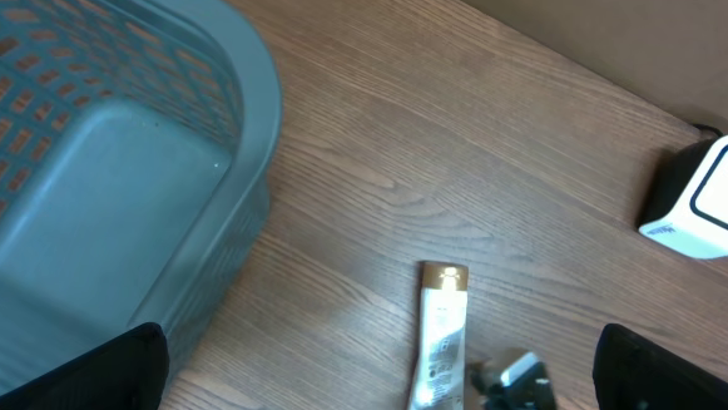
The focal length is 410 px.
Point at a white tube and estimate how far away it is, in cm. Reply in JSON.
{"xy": [437, 385], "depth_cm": 41.9}
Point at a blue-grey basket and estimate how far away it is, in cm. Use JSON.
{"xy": [103, 257], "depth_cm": 43.0}
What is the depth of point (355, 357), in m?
0.44
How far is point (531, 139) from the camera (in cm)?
49.7
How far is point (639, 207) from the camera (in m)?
0.49
